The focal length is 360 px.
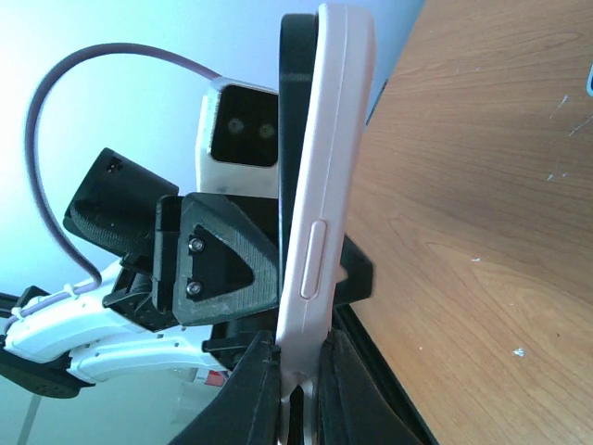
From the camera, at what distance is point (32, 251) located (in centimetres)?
62.3

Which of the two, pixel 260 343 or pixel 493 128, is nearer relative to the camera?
pixel 260 343

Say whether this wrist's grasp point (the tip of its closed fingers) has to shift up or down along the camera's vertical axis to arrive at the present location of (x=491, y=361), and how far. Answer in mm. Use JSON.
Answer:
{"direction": "down", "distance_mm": 68}

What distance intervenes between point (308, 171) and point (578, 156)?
0.263 meters

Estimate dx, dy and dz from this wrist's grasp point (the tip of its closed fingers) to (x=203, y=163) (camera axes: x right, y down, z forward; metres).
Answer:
(-0.050, -0.062, 0.093)

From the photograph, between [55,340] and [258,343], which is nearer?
[258,343]

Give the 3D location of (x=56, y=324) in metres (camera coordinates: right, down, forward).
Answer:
(-0.239, 0.103, 0.357)

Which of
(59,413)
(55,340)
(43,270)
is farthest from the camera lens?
(59,413)

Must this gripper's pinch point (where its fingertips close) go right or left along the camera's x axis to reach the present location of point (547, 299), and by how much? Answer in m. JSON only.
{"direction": "right", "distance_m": 0.164}

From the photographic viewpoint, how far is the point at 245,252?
0.146 m

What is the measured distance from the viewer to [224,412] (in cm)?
5.5

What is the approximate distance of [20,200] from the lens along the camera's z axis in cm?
59.6

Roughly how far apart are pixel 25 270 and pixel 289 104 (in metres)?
0.736

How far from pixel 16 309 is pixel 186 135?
355 millimetres

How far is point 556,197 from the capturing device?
0.254 metres

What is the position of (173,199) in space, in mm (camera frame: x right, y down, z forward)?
(-64, -11, 191)

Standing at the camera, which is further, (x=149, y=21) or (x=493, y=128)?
(x=149, y=21)

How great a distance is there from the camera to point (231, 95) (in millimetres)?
185

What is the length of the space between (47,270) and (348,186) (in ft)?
2.393

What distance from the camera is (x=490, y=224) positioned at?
30.0 centimetres

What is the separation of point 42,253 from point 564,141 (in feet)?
2.449

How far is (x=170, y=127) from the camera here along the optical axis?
0.614 m

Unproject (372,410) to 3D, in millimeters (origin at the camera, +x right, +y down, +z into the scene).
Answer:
(12, 30, 56)

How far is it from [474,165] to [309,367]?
1.045ft

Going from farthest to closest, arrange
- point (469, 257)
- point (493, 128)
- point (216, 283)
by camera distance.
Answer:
1. point (493, 128)
2. point (469, 257)
3. point (216, 283)

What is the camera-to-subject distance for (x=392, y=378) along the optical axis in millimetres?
349

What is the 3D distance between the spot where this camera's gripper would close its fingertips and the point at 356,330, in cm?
35.6
